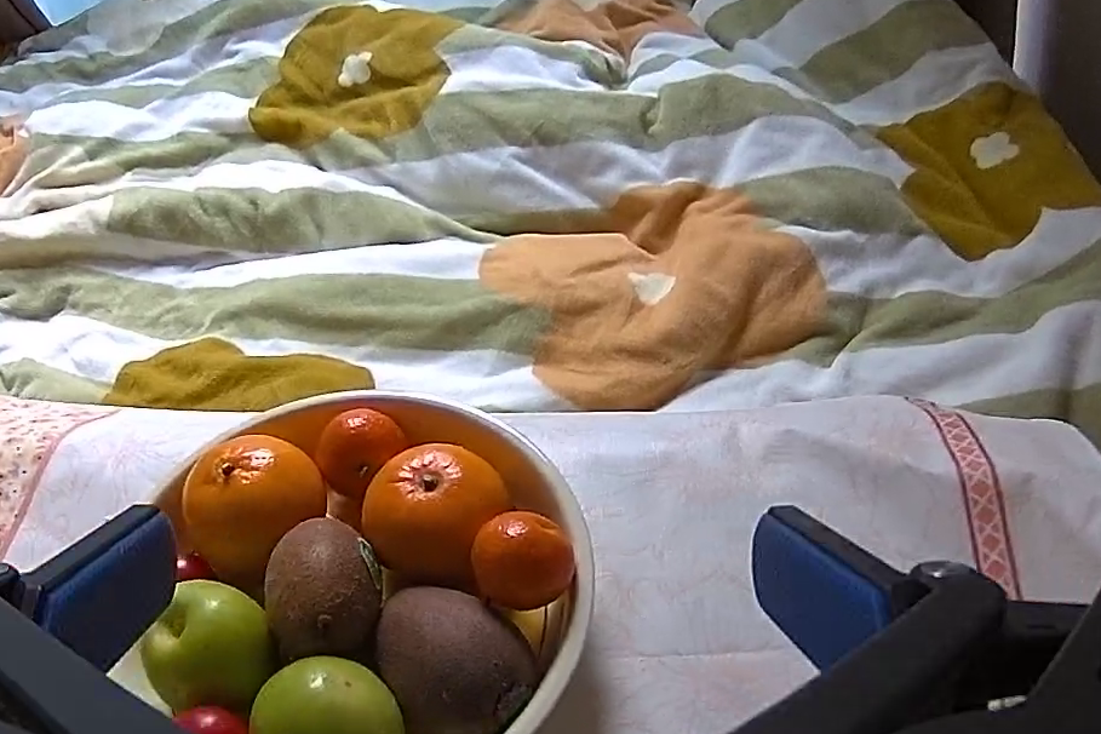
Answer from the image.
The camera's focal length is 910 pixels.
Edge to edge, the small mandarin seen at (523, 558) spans 3.7 centimetres.
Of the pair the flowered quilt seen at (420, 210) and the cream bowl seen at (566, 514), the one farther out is the flowered quilt.
